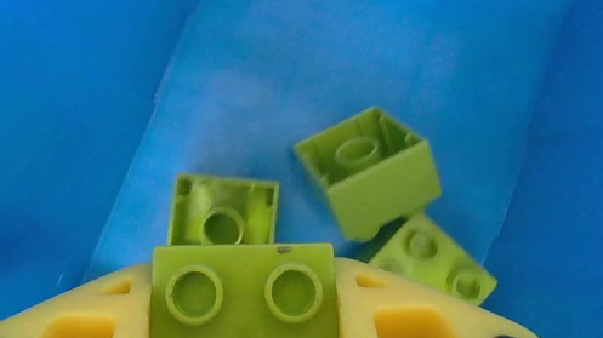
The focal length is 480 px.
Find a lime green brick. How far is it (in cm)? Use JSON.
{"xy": [245, 313], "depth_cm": 7.3}
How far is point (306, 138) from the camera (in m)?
0.157
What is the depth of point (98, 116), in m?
0.125
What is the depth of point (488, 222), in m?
0.158
